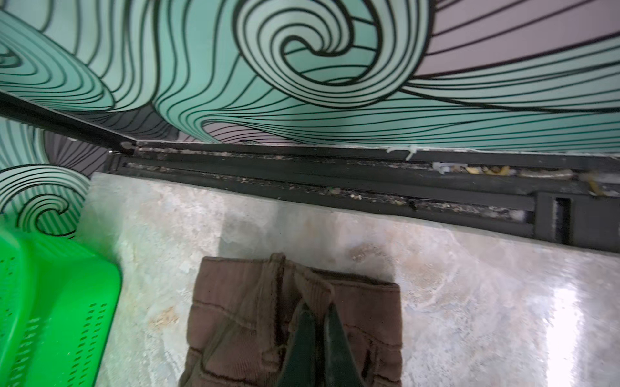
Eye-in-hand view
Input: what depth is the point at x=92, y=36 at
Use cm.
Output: roughly 15.8 centimeters
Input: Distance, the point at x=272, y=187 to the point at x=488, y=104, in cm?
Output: roughly 20.5 centimeters
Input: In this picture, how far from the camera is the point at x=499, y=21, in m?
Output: roughly 0.093 meters
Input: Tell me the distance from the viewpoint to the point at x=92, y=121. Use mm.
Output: roughly 380 millimeters
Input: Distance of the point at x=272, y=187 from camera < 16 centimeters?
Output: no
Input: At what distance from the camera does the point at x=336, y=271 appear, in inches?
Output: roughly 7.1 inches
